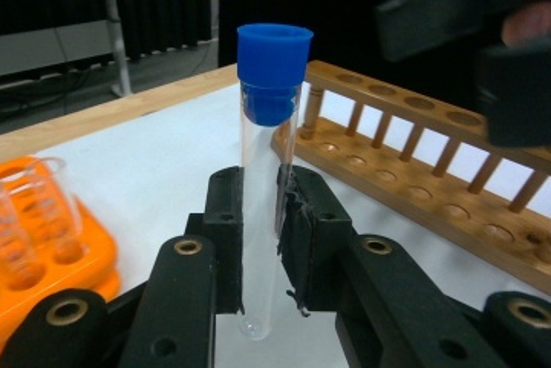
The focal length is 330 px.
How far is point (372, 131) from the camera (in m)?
0.380
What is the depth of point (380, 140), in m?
0.322
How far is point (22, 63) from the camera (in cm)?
143.9
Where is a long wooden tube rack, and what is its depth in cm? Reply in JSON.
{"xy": [487, 223], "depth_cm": 25.3}
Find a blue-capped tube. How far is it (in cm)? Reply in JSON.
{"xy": [273, 43], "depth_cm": 5.7}
